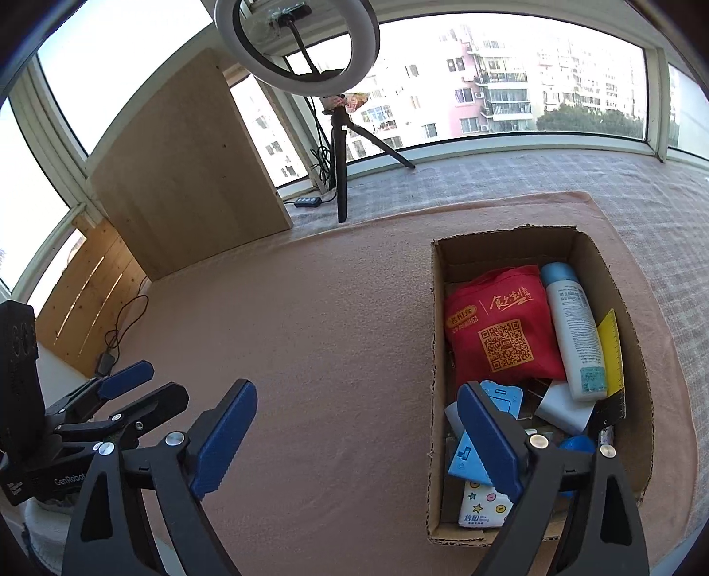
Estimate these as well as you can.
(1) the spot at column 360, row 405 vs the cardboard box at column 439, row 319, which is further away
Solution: spot at column 360, row 405
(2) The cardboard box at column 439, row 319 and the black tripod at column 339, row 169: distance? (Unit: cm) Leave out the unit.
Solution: 32.0
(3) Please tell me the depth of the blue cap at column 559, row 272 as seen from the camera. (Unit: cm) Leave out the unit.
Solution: 21.2
